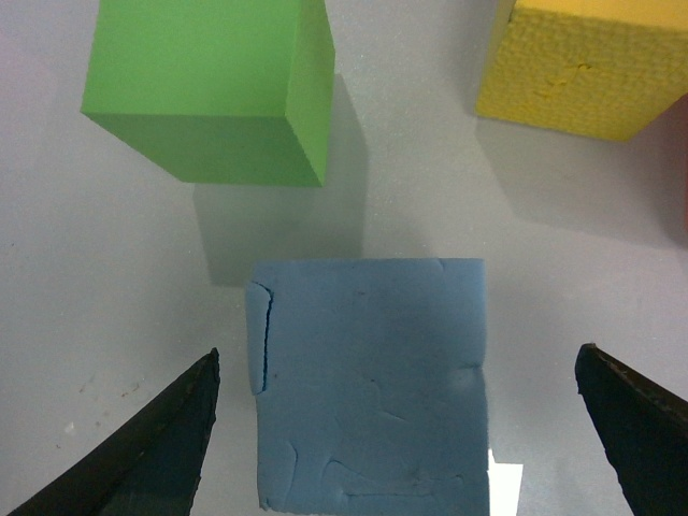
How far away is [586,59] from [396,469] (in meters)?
0.13

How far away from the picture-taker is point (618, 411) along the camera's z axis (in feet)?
0.28

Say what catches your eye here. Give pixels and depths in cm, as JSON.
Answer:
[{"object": "steel-blue block", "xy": [371, 381], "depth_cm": 10.4}]

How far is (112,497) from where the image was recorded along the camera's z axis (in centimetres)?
6.2

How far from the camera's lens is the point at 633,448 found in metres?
0.08

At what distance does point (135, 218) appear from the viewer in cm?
19.2

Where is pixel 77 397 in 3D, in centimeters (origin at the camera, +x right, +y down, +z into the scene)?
(-11.5, 5.8, 18.3)

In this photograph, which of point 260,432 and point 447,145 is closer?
point 260,432

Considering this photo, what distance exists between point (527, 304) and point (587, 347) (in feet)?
0.25

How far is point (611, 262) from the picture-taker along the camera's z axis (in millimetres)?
170

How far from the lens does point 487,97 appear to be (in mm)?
161

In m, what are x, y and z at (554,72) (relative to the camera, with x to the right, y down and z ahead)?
(0.066, -0.061, 0.135)

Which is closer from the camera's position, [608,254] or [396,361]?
[396,361]

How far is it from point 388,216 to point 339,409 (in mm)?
97

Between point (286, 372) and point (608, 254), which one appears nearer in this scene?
point (286, 372)

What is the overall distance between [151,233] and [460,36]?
16.3 cm

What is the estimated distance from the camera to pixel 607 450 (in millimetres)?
90

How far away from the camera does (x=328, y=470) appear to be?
0.333ft
